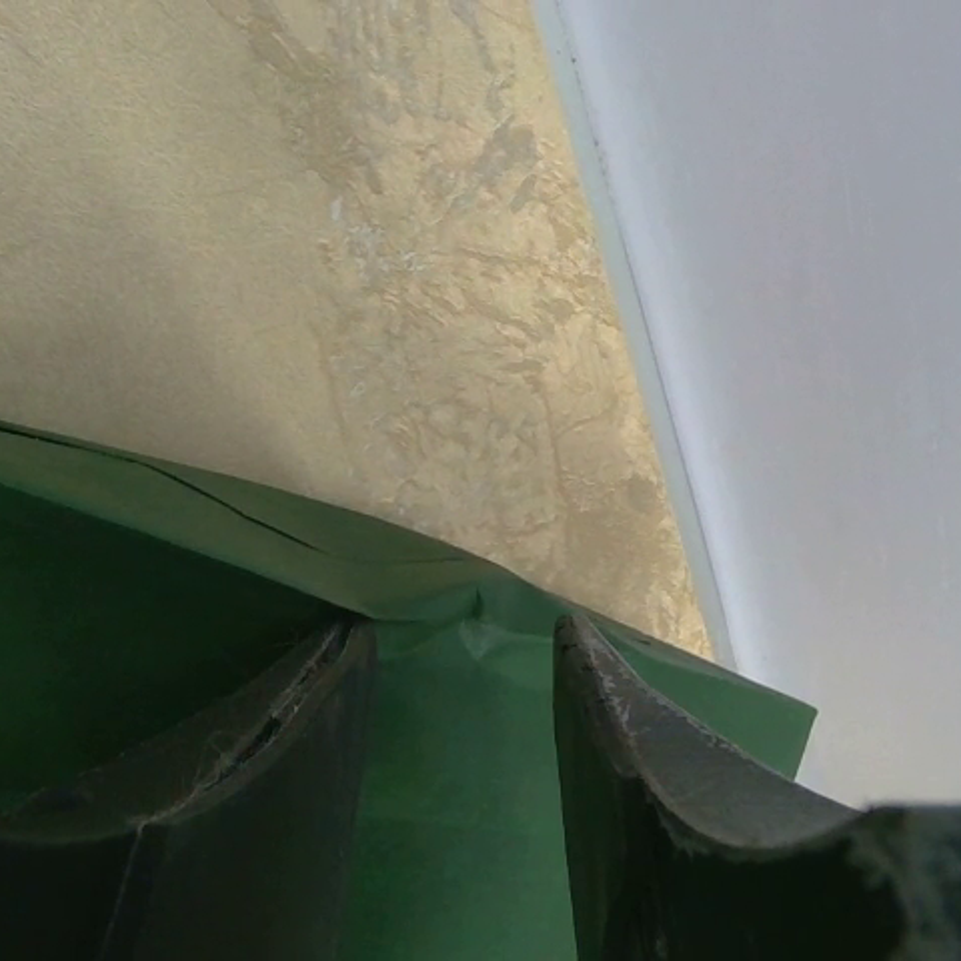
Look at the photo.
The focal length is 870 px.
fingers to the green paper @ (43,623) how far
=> 7 cm
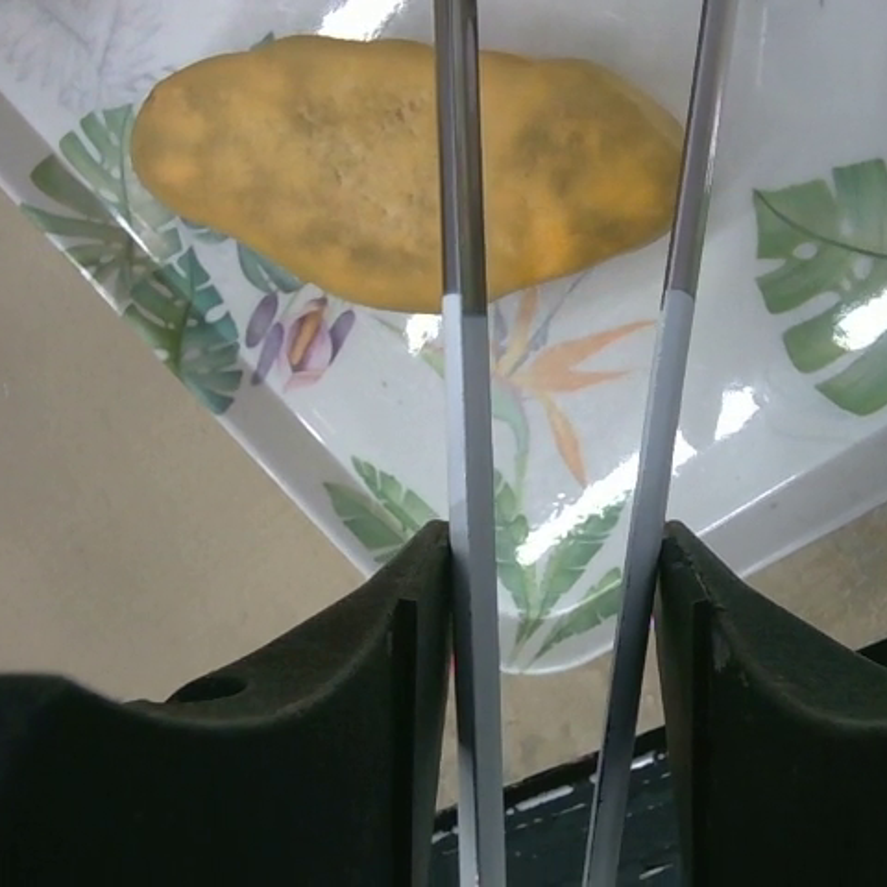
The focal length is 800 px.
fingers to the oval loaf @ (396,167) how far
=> 9 cm
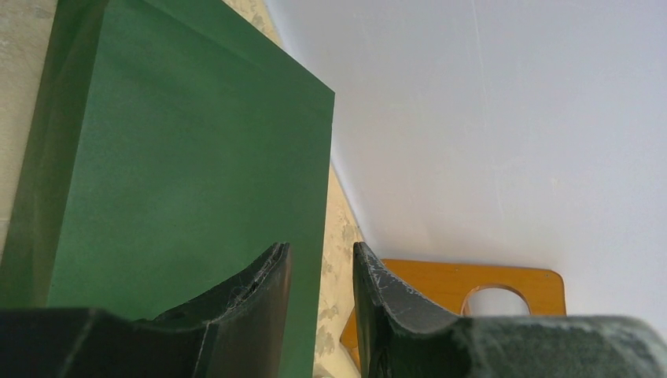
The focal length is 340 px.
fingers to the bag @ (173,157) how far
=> 13 cm
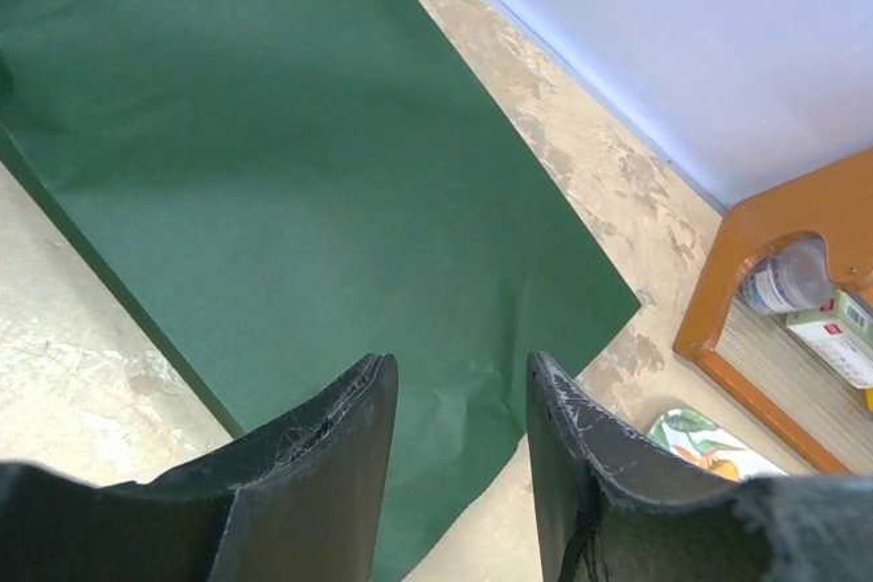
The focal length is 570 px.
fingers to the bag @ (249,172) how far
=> 21 cm
